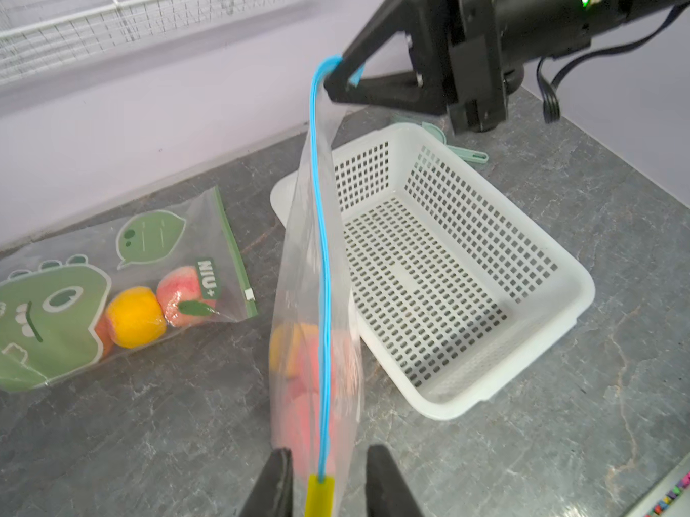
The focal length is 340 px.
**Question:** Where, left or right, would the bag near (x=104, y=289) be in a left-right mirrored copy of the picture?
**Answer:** Right

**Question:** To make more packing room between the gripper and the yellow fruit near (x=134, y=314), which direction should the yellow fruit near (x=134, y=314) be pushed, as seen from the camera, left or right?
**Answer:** Left

